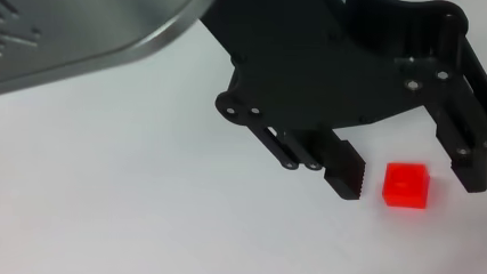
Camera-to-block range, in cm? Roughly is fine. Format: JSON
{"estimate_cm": 28}
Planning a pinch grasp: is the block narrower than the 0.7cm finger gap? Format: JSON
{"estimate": false}
